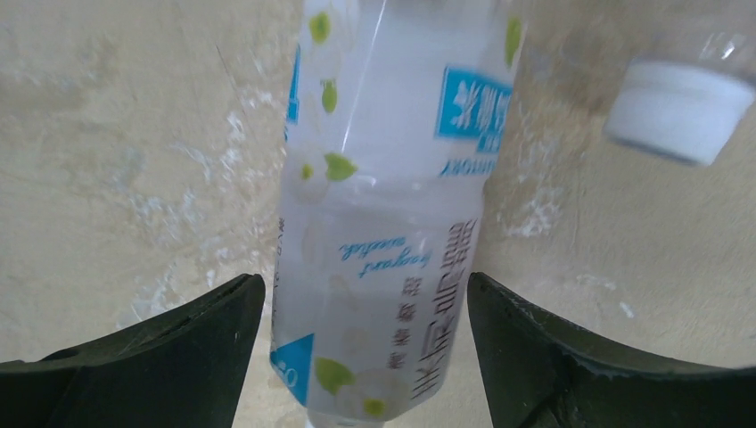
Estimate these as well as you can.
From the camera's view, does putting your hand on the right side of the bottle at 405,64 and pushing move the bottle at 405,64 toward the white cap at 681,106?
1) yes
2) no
2
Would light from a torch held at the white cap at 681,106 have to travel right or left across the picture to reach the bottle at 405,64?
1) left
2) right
1
